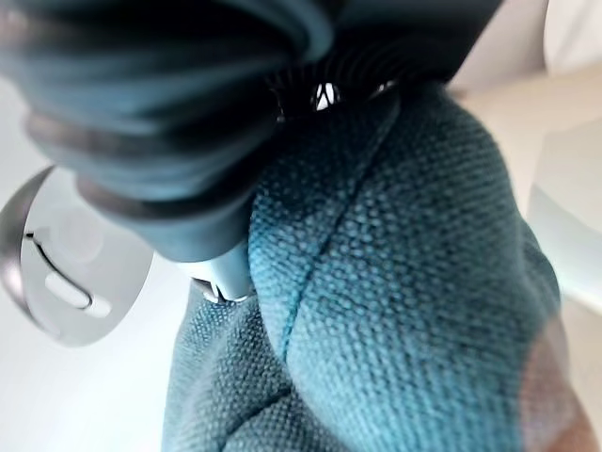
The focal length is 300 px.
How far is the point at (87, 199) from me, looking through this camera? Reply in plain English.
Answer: I'd estimate 6.4 centimetres.
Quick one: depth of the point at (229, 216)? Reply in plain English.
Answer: The camera is 6.9 centimetres from the point at (229, 216).
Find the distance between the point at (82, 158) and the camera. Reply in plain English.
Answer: Depth: 5.6 centimetres.
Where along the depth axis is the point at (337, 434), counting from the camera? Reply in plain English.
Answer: The depth is 5.9 centimetres.
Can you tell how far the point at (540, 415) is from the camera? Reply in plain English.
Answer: 5.5 centimetres from the camera.
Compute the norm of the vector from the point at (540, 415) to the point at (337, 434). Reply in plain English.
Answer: I'd say 3.8 centimetres.
